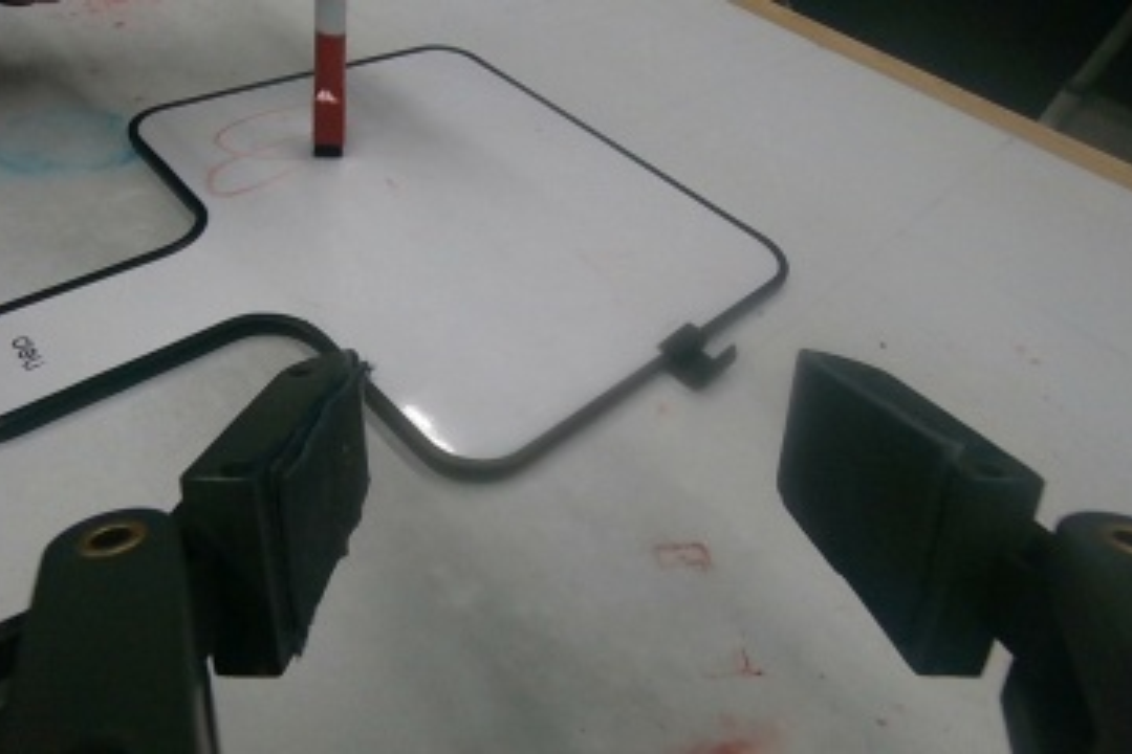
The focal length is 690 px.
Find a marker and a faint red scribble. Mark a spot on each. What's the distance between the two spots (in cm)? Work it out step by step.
Marker: pixel (334, 114), depth: about 24.1 cm
Faint red scribble: pixel (265, 158), depth: about 24.4 cm
Offset across the image: about 2.9 cm
Depth offset = 24.4 - 24.1 = 0.3 cm
Straight-line distance = sqrt(offset across the image^2 + depth offset^2) = sqrt(2.9^2 + 0.3^2) = 2.9 cm
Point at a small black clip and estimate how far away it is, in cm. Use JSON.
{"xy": [696, 369], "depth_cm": 20.7}
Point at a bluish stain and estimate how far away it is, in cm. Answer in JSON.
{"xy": [70, 139], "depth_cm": 24.2}
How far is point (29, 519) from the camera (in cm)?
14.8
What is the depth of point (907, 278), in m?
0.259
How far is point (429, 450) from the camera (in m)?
0.171
